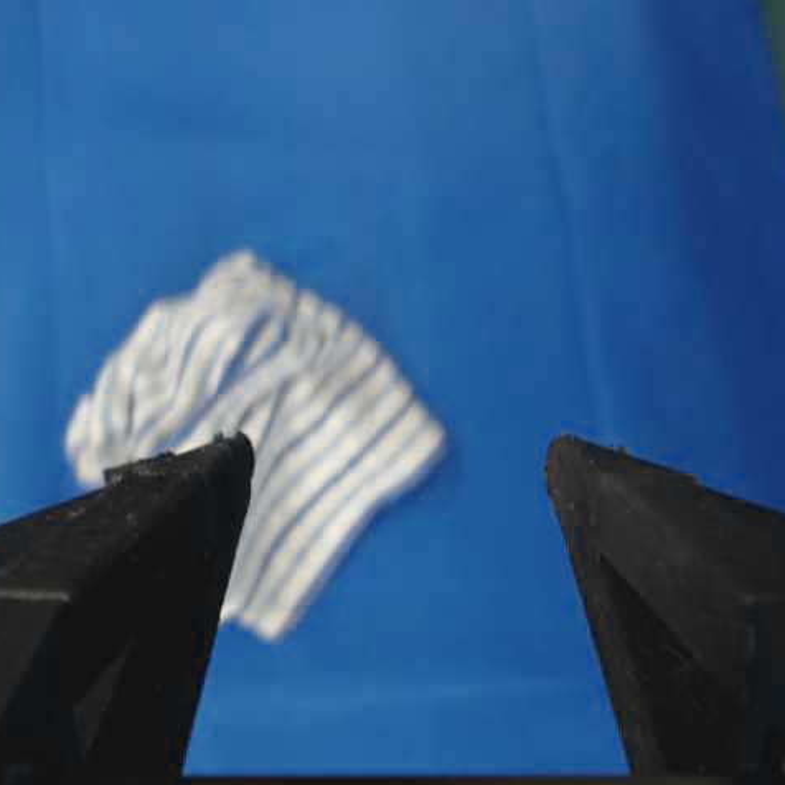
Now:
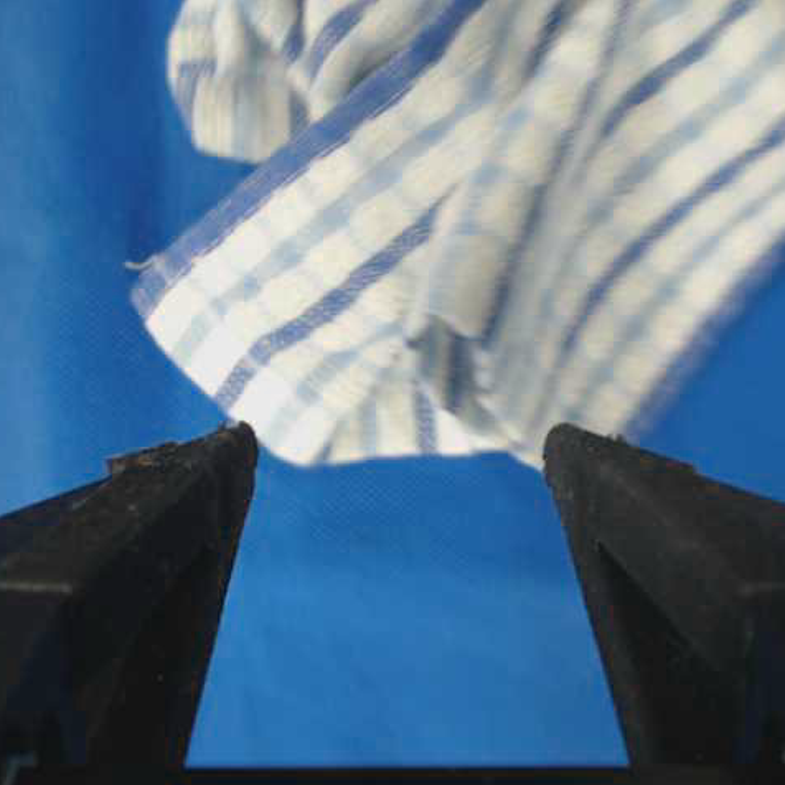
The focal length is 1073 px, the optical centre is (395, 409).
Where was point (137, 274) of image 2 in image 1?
hidden
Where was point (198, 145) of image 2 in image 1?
[82, 482]
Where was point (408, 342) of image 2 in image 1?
hidden
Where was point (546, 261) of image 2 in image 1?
[253, 525]
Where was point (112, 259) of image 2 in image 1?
hidden
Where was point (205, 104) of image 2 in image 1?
[85, 462]
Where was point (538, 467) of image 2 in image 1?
[257, 628]
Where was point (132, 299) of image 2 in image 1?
hidden
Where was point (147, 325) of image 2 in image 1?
hidden
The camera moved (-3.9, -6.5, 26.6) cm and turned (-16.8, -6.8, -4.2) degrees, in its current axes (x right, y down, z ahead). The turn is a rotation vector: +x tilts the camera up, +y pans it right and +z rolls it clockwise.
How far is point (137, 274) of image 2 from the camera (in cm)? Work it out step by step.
In image 1: hidden, so can't triangulate
Depth ≈ 25.1 cm
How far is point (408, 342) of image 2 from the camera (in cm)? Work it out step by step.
In image 1: hidden, so can't triangulate
Depth ≈ 24.3 cm
